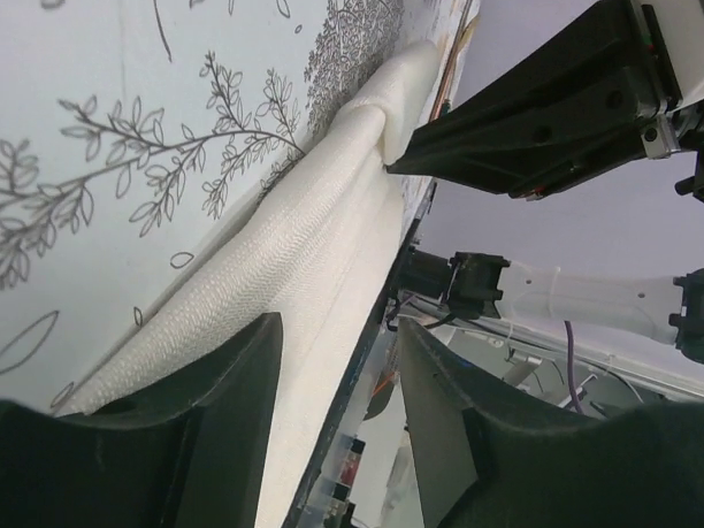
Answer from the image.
**Question:** Who's farther from the camera here, pixel <488, 445> or pixel <561, 31>?
**Answer:** pixel <561, 31>

**Question:** How far does the camera sit from pixel <373, 160> (cm)?
**Answer:** approximately 20.4 cm

**Question:** Depth-wise, which is further back, pixel <251, 303> or pixel <540, 362>?
**Answer:** pixel <540, 362>

**Question:** In this picture, how far from the camera is pixel <426, 55> (cm)?
**Answer:** approximately 21.4 cm

**Question:** Quick one: depth of pixel <616, 56> (cm)?
**Answer:** approximately 19.9 cm

**Question:** Estimate, in the real 3D scene, the distance from pixel <488, 445> to pixel <616, 56>. (in cm)
**Answer:** approximately 20.4 cm

